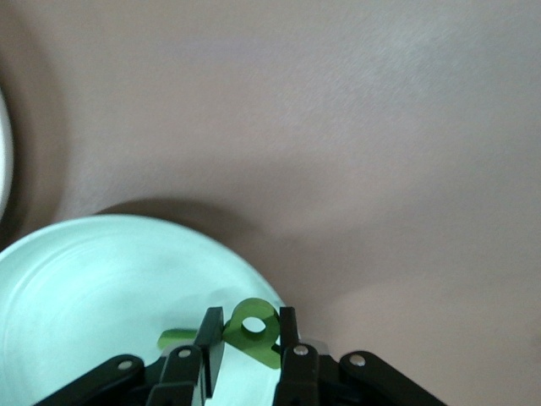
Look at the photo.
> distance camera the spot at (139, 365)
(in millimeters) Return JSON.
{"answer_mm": 109}
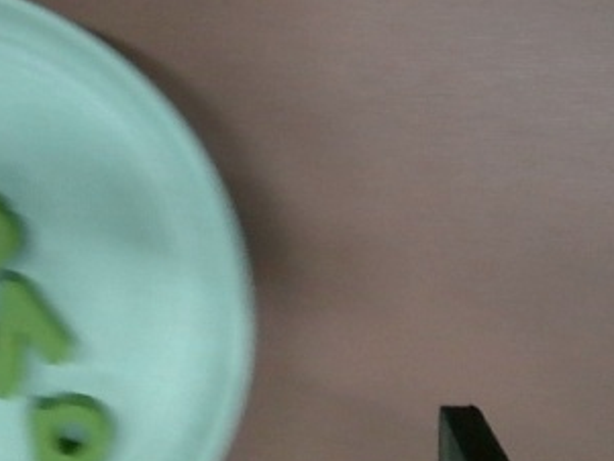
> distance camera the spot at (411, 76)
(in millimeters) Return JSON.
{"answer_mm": 243}
